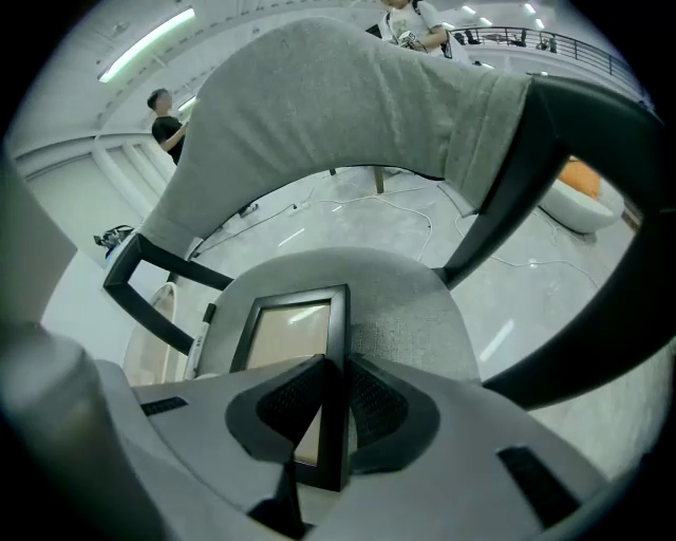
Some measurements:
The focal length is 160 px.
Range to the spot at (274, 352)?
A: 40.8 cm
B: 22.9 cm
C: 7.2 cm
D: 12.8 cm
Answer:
D
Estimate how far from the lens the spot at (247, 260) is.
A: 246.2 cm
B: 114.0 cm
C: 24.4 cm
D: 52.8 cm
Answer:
B
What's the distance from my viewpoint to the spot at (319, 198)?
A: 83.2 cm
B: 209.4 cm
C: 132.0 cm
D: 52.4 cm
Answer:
C
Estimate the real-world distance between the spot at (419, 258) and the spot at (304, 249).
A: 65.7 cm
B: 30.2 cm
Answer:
A
